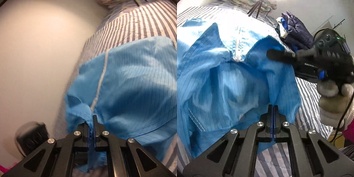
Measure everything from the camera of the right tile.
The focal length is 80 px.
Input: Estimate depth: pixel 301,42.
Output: Approximately 37.3 centimetres.
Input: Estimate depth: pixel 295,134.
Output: Approximately 6.4 centimetres.
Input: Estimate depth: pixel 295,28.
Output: Approximately 33.6 centimetres.
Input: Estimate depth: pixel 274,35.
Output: Approximately 43.7 centimetres.
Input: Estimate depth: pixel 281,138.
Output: Approximately 6.9 centimetres.
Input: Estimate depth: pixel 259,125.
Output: Approximately 8.1 centimetres.
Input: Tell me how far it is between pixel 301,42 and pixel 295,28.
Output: The distance is about 8.5 centimetres.
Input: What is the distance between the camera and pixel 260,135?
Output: Its depth is about 7.1 centimetres.
